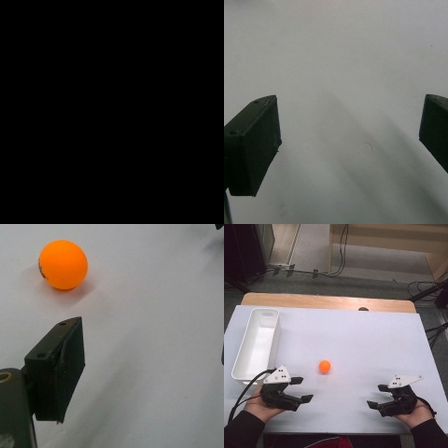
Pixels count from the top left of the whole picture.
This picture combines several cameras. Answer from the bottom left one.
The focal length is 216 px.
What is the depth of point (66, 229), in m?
0.248
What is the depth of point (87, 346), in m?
0.167
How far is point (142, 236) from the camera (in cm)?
27.0
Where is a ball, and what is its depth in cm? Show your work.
Position in the image: (63, 265)
Edge pixels: (63, 240), (63, 289)
Size in the image = 289 - 240 = 49 px
Physical size ≈ 4.0 cm
Distance = focal length × physical size / size in the image = 216 × 4.0 / 49 = 17.6 cm
